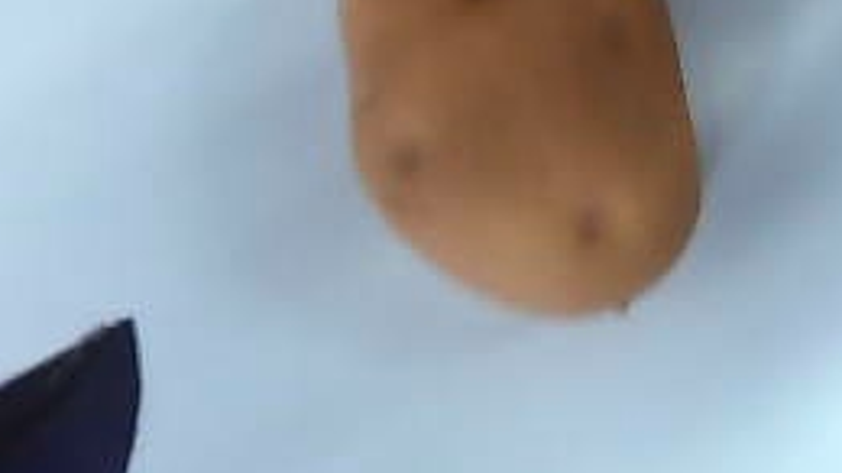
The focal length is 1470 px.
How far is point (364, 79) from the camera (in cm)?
26.3
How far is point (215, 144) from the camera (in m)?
0.323
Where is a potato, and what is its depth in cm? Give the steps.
Location: (516, 79)
Edges: (350, 113), (677, 47)
Span in pixels = √((677 − 350)² + (113 − 47)²) = 334 px
Physical span ≈ 6.0 cm
Distance = focal length × physical span ÷ span in pixels = 1470 × 6.0 ÷ 334 = 26.4 cm
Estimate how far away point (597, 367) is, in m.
0.310
